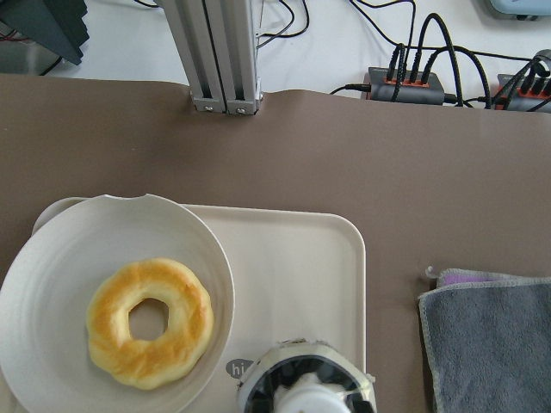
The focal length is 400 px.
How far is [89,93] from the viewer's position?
0.423 metres

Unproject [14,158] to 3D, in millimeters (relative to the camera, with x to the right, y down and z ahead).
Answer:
(-266, -47, 402)

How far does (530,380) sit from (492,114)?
25.6cm

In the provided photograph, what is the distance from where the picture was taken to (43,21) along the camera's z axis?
474 millimetres

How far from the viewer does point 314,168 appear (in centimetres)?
39.8

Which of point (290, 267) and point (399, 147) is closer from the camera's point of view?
point (290, 267)

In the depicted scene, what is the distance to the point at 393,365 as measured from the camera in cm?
34.5

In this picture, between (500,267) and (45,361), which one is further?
(500,267)

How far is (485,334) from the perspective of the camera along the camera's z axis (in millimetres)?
344

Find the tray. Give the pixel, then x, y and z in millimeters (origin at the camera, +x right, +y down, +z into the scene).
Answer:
(293, 259), at (15, 51, 370)

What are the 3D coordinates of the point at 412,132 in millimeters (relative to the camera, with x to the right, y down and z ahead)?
(140, -74, 409)

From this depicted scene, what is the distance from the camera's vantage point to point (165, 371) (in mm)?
317

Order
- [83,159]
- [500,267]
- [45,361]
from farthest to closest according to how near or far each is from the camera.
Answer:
[83,159] → [500,267] → [45,361]

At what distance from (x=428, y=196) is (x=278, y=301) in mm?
178

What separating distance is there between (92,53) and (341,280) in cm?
47.1

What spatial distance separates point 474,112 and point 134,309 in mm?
388

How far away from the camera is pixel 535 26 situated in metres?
0.571

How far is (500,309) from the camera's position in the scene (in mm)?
350
